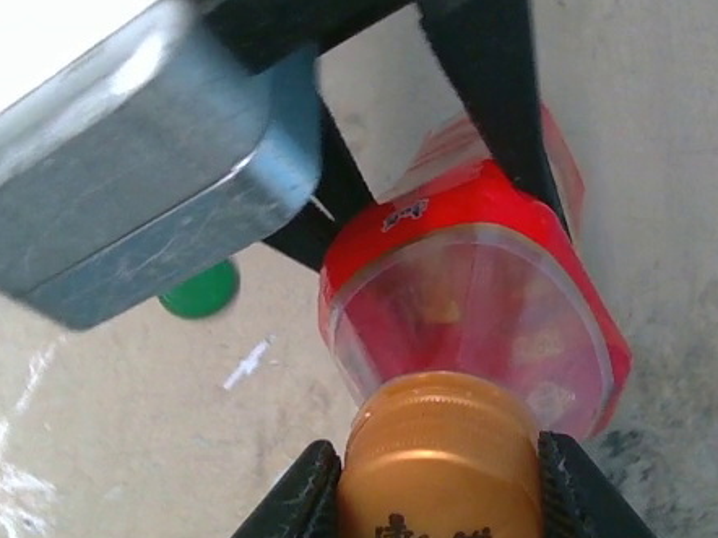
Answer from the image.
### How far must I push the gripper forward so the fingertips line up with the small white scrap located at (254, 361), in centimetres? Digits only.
20.8

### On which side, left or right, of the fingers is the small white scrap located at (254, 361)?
left

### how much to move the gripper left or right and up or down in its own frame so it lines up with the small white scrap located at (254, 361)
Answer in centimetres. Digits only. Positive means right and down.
[-10.1, 13.9]

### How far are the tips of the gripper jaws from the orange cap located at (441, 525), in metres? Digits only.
0.016

